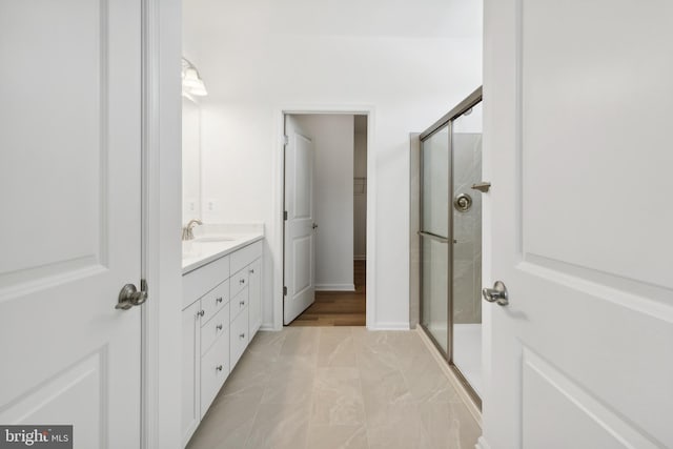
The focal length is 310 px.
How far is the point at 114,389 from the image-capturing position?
2.44 ft

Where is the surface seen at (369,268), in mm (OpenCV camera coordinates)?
(289, 385, 2697)

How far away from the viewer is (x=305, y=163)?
3.30 metres

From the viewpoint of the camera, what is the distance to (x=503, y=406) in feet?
2.83

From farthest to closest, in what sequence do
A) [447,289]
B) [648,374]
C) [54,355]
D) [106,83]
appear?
[447,289] > [106,83] > [54,355] > [648,374]

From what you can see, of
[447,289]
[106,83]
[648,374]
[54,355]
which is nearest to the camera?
[648,374]

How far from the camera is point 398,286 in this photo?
2730 mm

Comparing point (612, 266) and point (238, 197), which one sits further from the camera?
point (238, 197)

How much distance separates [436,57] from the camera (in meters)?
2.70

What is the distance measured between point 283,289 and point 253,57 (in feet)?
6.67

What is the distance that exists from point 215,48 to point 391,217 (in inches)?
82.4

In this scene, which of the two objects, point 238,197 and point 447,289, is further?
point 238,197

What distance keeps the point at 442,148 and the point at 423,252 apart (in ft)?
2.95

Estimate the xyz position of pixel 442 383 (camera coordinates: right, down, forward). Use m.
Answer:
(0.65, 0.97, 1.90)

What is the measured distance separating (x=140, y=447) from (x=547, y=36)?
145 centimetres

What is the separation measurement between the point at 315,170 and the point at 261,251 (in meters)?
1.85

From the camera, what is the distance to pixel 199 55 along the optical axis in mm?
2623

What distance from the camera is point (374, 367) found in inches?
81.7

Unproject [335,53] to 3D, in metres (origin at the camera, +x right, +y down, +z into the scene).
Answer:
(0.00, -1.48, 2.68)

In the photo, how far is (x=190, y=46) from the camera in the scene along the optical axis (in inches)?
97.7

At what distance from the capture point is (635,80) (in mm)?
486

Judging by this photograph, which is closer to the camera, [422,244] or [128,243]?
[128,243]

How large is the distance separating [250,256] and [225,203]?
660 millimetres
